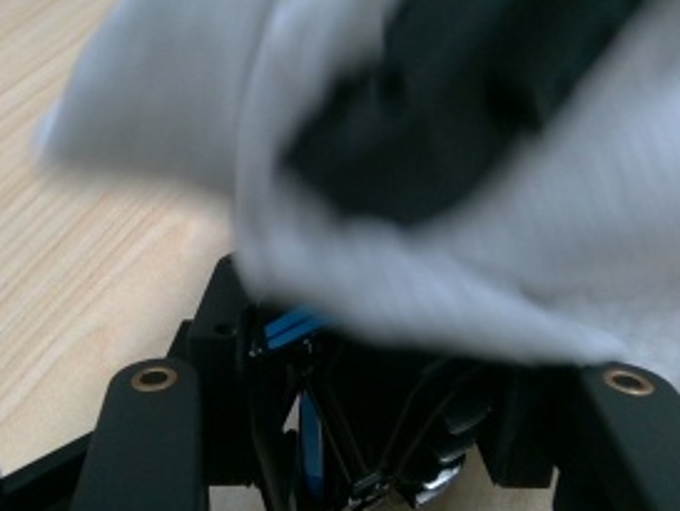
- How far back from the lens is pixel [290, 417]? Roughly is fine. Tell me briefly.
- In camera coordinates, pixel [290, 417] has a depth of 9 centimetres.
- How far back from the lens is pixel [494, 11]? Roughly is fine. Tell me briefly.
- In camera coordinates, pixel [494, 11] has a depth of 5 centimetres.
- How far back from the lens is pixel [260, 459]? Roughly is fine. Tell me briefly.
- In camera coordinates, pixel [260, 459] has a depth of 8 centimetres.
